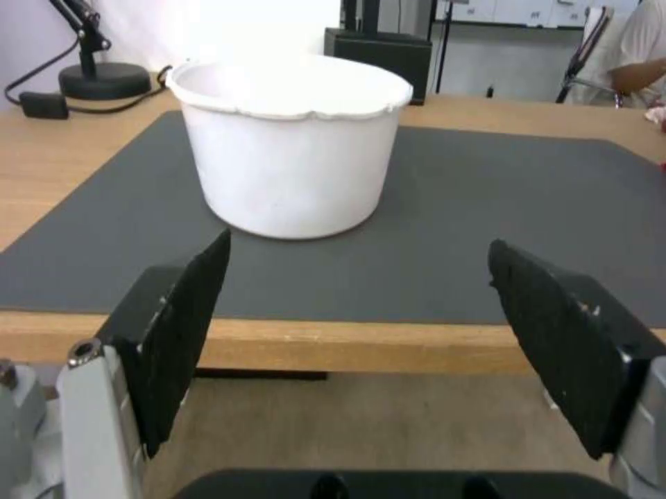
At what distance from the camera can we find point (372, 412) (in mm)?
1099

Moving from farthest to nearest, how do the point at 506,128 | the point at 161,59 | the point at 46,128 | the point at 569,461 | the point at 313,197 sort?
the point at 569,461
the point at 161,59
the point at 506,128
the point at 46,128
the point at 313,197

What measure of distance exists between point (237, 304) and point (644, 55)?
2.378m

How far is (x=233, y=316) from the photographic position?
23.2 cm

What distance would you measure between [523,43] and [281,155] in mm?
3421

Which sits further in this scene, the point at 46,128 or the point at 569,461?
the point at 569,461

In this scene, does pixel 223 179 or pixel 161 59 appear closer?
pixel 223 179

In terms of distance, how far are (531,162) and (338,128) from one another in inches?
14.46

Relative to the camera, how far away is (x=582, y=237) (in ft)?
1.108

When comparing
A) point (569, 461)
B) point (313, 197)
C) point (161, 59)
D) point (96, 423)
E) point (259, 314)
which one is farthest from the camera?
point (569, 461)

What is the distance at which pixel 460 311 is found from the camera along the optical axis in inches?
9.82

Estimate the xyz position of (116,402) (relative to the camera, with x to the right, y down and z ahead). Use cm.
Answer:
(-4.4, 2.3, 6.8)

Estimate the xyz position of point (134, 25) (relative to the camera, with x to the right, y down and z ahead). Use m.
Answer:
(-0.436, -0.375, 0.743)

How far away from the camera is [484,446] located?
103.4 centimetres

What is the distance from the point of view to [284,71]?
16.33 inches

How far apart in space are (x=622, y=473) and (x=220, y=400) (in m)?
1.174

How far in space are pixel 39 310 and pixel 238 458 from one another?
87.0 cm

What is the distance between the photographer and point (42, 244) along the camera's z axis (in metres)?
0.269

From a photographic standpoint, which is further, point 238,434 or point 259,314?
point 238,434

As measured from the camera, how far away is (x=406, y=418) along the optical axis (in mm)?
1085

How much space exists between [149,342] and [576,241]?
1.253 feet

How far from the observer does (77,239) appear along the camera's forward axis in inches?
10.91

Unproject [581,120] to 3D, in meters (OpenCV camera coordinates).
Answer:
(0.526, -0.207, 0.706)
